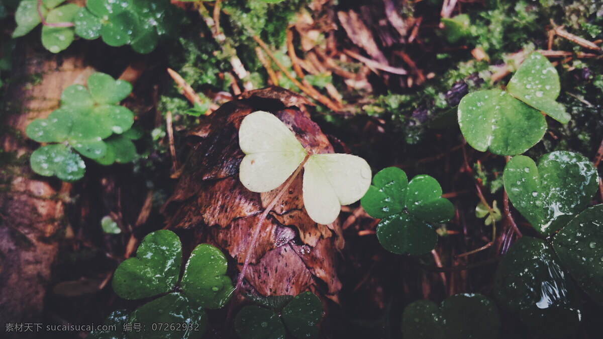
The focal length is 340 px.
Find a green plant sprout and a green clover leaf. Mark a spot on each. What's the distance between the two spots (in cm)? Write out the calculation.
Green plant sprout: pixel (85, 130), depth: about 8.3 cm
Green clover leaf: pixel (513, 110), depth: about 6.3 cm
Difference in the image plane: about 9.3 cm
Depth difference = 8.3 - 6.3 = 2.0 cm
Total distance = sqrt(difference in the image plane^2 + depth difference^2) = sqrt(9.3^2 + 2.0^2) = 9.5 cm
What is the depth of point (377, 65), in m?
0.087
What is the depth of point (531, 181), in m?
0.060
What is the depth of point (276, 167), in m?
0.056
